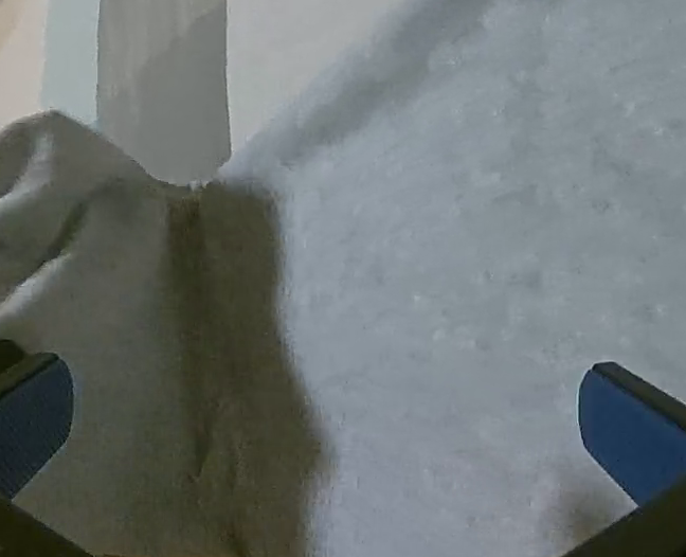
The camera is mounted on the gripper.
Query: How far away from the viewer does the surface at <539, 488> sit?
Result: Depth: 21.5 centimeters.
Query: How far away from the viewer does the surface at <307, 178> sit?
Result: Depth: 31.2 centimeters.
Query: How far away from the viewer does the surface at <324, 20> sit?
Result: Depth: 32.8 centimeters.
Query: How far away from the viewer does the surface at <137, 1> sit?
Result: Depth: 53.2 centimeters.
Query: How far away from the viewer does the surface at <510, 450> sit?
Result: Depth: 22.5 centimeters.
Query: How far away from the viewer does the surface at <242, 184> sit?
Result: Depth: 34.2 centimeters.
